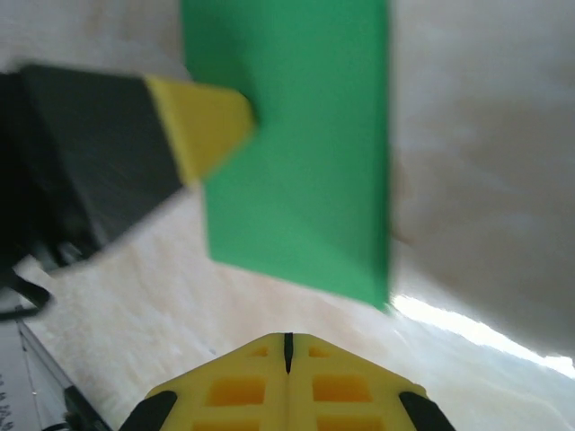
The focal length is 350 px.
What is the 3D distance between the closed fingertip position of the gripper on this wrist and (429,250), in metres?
0.051

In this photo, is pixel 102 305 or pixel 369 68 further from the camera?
pixel 102 305

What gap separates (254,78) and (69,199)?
0.077 metres

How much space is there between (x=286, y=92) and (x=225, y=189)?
0.053 metres

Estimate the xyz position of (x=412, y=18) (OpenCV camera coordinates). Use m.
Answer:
(0.034, -0.054, 0.094)

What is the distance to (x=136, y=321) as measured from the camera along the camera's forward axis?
0.254 metres

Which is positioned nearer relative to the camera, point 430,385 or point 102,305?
point 430,385

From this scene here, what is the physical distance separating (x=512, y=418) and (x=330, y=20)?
0.130 meters

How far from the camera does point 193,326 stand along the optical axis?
20.4 cm

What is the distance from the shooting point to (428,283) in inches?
4.23

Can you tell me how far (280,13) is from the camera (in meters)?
0.121

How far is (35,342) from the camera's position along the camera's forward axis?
0.496 meters

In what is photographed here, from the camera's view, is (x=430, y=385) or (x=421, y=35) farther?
(x=430, y=385)

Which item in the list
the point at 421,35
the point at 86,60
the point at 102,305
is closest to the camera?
the point at 421,35

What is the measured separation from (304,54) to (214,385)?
10.3 cm

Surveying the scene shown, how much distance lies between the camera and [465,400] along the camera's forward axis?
10.7cm

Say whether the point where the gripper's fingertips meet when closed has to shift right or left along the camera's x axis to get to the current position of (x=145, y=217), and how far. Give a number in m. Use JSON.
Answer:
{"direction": "left", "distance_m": 0.046}

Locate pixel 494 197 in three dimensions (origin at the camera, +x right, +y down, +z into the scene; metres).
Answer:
(0.054, -0.006, 0.091)

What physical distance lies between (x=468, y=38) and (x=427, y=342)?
0.088m

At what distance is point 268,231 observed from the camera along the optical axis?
0.146m

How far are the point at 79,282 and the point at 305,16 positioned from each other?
309 millimetres

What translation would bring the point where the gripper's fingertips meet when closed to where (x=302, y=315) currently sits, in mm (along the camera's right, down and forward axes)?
(5, 4, 52)

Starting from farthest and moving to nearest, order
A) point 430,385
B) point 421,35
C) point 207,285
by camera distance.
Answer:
point 207,285, point 430,385, point 421,35

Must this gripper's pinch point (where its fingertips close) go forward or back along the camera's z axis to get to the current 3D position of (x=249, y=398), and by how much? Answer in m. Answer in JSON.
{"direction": "back", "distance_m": 0.020}

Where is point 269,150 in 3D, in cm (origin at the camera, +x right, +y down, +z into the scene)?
(-0.7, -2.7, 13.7)

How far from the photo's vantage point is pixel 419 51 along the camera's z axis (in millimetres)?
95

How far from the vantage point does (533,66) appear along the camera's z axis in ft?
0.263
